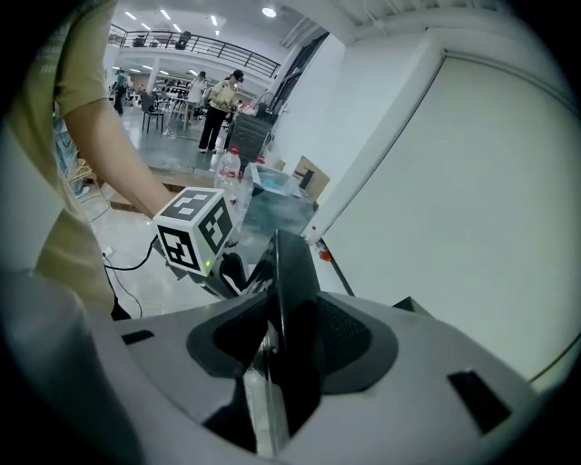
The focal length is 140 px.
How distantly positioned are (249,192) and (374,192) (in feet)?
2.903

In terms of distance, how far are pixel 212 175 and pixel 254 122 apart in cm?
96.8

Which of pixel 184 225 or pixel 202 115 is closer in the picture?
pixel 184 225

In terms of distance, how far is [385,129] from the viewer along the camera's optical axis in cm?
71.6

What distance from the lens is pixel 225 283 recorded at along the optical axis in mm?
201

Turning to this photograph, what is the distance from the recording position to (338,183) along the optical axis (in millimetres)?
949

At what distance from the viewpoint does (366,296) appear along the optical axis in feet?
2.760

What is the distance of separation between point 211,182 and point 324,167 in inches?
56.85

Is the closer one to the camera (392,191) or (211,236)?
(211,236)

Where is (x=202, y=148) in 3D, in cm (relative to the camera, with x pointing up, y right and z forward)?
(147.8, -168.9, 208.4)

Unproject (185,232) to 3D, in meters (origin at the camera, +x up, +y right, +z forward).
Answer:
(-0.004, -0.101, 0.109)

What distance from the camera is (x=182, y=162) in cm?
163.1

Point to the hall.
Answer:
(218,99)

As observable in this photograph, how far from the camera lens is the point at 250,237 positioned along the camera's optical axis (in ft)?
3.429

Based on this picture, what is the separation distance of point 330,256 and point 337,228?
0.302 metres

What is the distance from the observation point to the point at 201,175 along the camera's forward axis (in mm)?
1593

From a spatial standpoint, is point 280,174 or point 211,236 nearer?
point 211,236

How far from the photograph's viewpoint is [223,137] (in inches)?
118.63
